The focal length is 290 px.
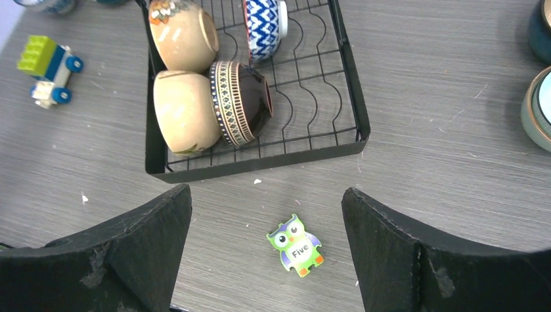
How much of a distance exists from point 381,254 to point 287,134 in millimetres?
327

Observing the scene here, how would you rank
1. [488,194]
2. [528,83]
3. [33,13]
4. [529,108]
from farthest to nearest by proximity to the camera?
[33,13]
[528,83]
[488,194]
[529,108]

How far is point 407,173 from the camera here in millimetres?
380

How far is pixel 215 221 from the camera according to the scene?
1.312ft

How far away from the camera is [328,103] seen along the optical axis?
40.6 cm

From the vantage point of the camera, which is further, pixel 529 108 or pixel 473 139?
pixel 473 139

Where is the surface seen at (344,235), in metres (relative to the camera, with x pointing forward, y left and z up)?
(0.369, -0.090, -0.104)

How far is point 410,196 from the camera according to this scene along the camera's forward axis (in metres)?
0.37

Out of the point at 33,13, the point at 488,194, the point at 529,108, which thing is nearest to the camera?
the point at 529,108

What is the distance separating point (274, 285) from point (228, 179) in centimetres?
15.8

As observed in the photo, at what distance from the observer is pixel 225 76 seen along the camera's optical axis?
1.073ft

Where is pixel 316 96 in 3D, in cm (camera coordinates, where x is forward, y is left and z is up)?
(41.1, -5.9, 8.6)

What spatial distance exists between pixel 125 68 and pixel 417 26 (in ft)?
1.62

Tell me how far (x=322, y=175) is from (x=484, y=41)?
0.31 metres

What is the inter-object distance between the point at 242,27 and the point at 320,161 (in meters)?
0.26

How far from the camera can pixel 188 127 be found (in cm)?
33.3

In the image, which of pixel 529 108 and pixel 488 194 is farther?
pixel 488 194

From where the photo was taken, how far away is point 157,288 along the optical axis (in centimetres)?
10.5

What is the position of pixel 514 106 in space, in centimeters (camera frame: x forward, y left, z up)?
(38.5, -32.3, 6.7)

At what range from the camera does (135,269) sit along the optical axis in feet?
0.29

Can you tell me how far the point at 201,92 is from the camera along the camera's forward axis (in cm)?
34.1

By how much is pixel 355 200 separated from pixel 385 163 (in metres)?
0.29
